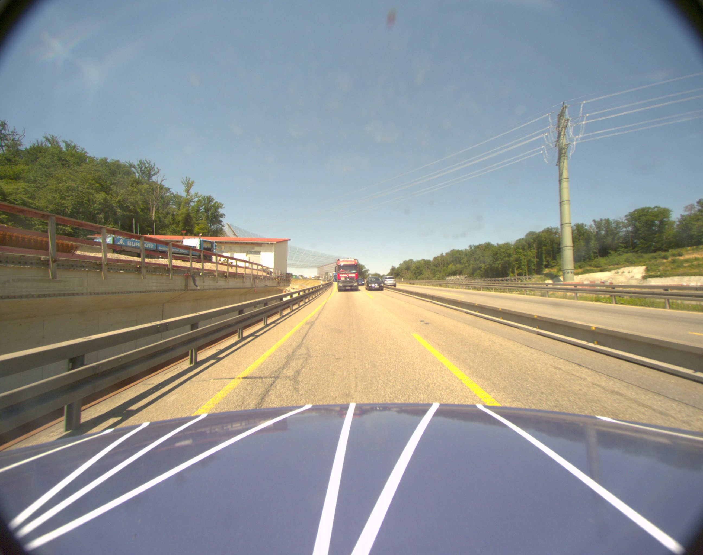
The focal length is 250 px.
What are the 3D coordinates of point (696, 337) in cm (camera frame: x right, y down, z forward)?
(843, 140, 605)

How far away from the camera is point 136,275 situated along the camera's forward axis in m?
10.1

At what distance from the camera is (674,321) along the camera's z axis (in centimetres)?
789

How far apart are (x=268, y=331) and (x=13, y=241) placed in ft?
24.6

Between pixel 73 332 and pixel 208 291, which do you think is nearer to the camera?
pixel 73 332

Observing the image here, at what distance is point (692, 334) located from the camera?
6287mm

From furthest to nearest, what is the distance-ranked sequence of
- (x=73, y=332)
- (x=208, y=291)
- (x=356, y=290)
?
(x=356, y=290) → (x=208, y=291) → (x=73, y=332)

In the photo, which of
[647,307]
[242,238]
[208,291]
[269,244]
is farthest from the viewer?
[242,238]

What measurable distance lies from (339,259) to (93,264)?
24392 mm

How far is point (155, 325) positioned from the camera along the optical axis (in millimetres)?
12549

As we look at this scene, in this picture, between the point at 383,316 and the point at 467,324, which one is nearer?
the point at 467,324

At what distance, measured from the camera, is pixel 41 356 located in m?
7.86

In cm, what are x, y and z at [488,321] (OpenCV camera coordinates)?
(456, 138, 832)

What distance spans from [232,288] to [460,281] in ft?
77.8

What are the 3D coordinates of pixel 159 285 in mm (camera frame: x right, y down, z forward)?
(-8865, 236, 11290)

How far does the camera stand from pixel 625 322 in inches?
315

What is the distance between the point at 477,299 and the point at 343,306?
30.0 ft

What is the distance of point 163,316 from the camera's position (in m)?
13.1

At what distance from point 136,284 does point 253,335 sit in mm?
6352

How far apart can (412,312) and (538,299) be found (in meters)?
9.98

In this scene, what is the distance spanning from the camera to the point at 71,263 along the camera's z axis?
25.2 feet

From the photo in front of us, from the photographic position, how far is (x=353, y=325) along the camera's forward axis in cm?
862

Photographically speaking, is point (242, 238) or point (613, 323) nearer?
point (613, 323)
